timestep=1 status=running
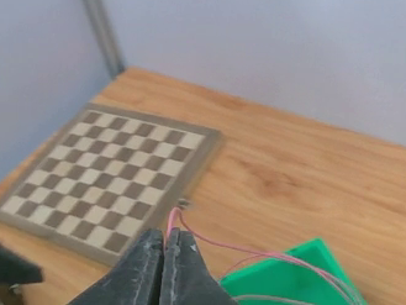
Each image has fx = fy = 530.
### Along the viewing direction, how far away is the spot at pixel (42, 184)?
85.3 centimetres.

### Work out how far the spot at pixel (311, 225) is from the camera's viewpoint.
73.3 centimetres.

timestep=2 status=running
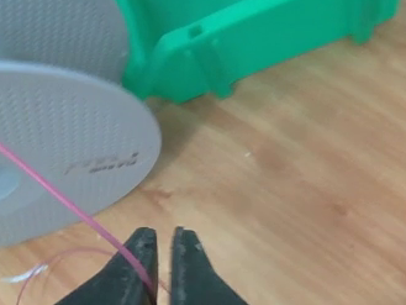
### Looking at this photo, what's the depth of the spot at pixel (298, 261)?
30.1 centimetres.

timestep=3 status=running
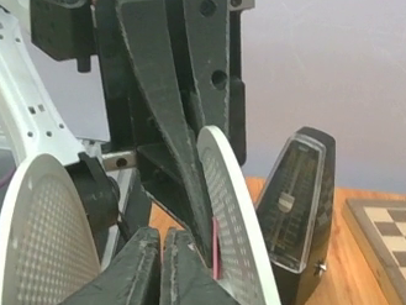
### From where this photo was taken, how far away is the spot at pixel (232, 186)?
17.5 centimetres.

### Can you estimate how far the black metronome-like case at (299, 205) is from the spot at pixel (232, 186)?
38.2 centimetres.

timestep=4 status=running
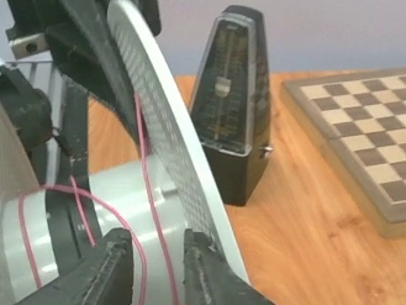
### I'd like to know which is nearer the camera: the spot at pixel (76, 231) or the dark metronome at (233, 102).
The spot at pixel (76, 231).

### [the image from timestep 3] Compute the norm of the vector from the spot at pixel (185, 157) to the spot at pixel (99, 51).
6.8 centimetres.

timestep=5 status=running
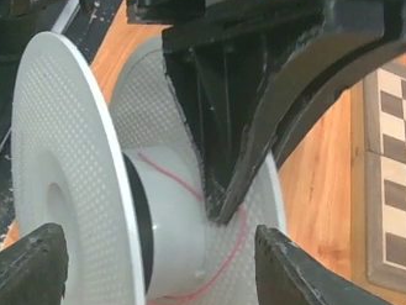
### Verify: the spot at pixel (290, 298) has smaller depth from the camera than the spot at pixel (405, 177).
Yes.

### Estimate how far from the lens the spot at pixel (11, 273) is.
10.4 centimetres.

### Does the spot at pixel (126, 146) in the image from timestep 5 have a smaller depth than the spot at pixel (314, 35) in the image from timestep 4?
Yes.

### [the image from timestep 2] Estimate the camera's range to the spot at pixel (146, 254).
11.7 centimetres.

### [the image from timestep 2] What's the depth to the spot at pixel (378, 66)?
32.7 centimetres.

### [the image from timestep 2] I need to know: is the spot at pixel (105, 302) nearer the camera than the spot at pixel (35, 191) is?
Yes.

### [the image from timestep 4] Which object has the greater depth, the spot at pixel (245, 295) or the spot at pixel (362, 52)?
The spot at pixel (362, 52).

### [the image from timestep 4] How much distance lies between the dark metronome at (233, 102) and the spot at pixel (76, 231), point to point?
38.5 centimetres.

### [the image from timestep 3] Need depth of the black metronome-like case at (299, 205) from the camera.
54.4 centimetres.

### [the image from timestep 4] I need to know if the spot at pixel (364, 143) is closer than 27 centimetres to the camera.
No.

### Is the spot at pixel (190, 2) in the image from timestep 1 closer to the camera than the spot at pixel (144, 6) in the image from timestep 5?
No.

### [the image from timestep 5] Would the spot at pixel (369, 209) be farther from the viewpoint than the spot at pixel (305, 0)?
Yes.

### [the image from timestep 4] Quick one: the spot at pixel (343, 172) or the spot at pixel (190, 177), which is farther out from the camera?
The spot at pixel (343, 172).

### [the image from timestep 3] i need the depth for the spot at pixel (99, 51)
25.3 centimetres.

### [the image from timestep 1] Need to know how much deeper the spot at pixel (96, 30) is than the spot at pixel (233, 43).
16.1 centimetres.

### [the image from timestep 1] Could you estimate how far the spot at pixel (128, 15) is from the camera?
99.9 centimetres.

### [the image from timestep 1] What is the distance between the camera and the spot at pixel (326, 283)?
65.6 centimetres.

